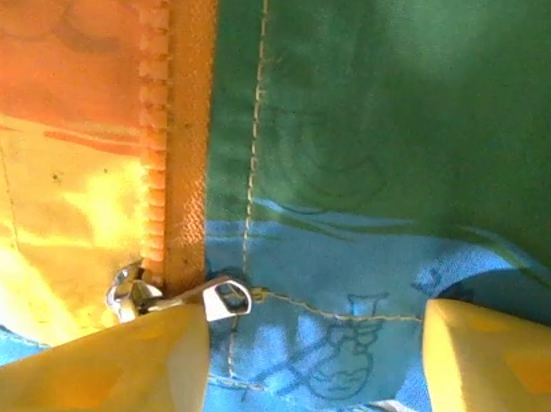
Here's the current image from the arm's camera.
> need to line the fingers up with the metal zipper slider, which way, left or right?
Left, as far as I can tell.
